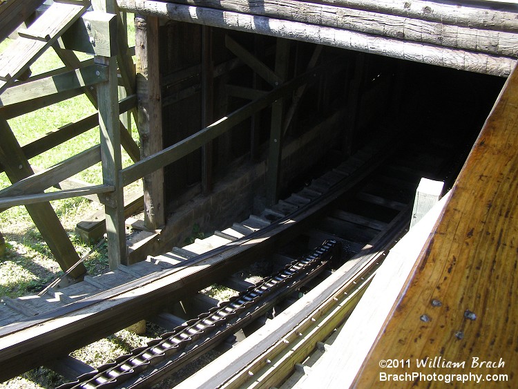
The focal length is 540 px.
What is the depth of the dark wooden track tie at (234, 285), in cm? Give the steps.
Edge pixels: (219, 283), (254, 285)
True size ~ 34.4 cm
Size in pixels = sqrt((254 - 219)**2 + (285 - 283)**2) = 35 px
Depth = focal length * true size / size in pixels = 540 * 34.4 / 35 = 530.7 cm
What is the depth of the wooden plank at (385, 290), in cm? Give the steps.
Edge pixels: (450, 193), (321, 388)
True size ~ 35.5 cm
Size in pixels = sqrt((450 - 321)**2 + (388 - 193)**2) = 234 px
Depth = focal length * true size / size in pixels = 540 * 35.5 / 234 = 81.9 cm
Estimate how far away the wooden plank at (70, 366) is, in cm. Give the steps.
Edge pixels: (47, 366), (93, 369)
True size ~ 30.7 cm
Size in pixels = sqrt((93 - 47)**2 + (369 - 366)**2) = 46 px
Depth = focal length * true size / size in pixels = 540 * 30.7 / 46 = 360.4 cm
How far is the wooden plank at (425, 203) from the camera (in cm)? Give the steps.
Edge pixels: (423, 177), (411, 228)
True size ~ 20.7 cm
Size in pixels = sqrt((423 - 411)**2 + (228 - 177)**2) = 52 px
Depth = focal length * true size / size in pixels = 540 * 20.7 / 52 = 215.0 cm
